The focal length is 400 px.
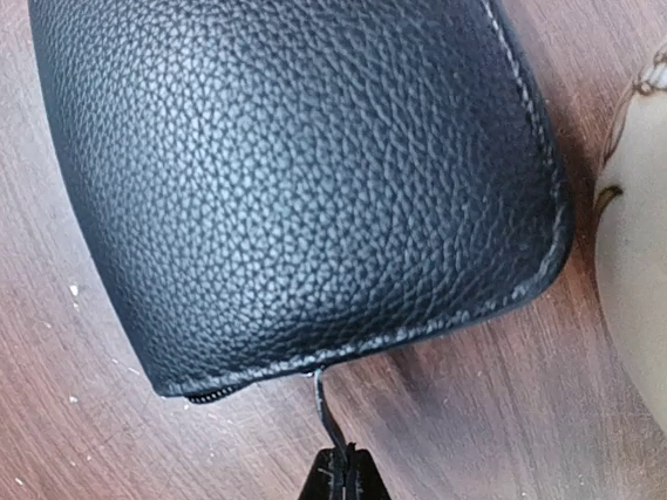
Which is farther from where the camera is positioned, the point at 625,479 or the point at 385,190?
the point at 625,479

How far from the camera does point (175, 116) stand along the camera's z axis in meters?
0.07

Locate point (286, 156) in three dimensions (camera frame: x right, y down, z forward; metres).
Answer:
(-0.008, -0.016, 0.065)

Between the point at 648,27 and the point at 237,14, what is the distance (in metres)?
0.12

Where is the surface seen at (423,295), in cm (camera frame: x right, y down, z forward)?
(1.5, 0.8, 6.7)

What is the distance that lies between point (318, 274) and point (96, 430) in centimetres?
11.9

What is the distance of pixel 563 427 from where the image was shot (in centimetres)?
11.0

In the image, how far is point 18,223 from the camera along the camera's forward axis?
4.24 inches

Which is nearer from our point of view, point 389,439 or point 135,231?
point 135,231

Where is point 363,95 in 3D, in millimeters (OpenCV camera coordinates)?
(5, -26, 63)

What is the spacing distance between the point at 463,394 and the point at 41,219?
0.14 meters

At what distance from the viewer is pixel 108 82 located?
0.07 m

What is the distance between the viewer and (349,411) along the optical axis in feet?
0.37

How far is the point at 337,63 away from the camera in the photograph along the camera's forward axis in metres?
0.06

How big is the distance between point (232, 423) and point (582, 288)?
0.12m

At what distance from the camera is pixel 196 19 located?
6.2 cm

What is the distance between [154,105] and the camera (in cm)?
6.5

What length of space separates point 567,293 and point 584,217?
2.3 cm

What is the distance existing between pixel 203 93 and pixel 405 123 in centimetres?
3.5

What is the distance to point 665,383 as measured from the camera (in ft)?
0.15

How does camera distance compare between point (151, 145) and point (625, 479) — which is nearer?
point (151, 145)
